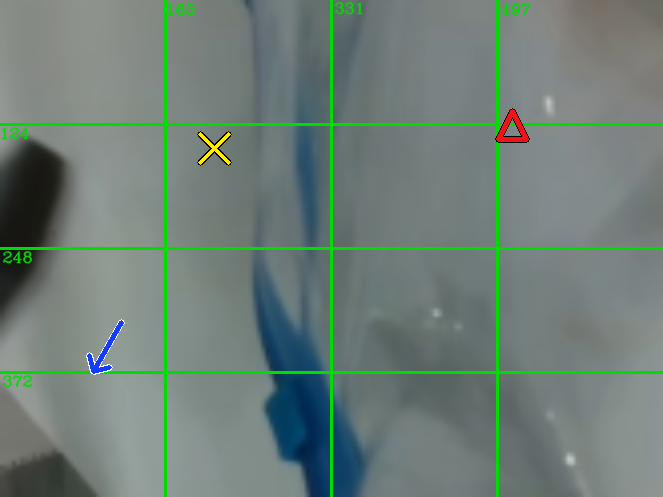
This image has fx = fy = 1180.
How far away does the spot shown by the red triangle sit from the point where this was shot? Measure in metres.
~0.285 meters
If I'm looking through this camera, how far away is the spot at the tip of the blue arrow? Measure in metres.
~0.549 meters
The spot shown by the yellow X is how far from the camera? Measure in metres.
~0.409 meters
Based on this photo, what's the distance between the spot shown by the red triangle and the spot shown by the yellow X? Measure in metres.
~0.149 meters
